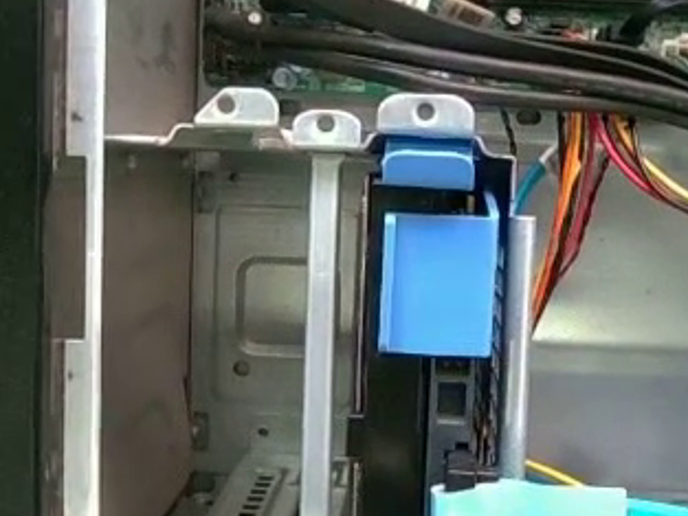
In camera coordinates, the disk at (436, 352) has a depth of 16.1 cm.
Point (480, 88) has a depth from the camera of 22.2 cm.
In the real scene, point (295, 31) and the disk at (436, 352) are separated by 11.5 cm, point to point.
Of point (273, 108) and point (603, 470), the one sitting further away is point (603, 470).
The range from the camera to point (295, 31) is 23.8 cm.
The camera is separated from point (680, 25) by 27.8 cm.
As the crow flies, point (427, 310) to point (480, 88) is 8.4 cm.
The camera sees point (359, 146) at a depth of 15.8 cm.
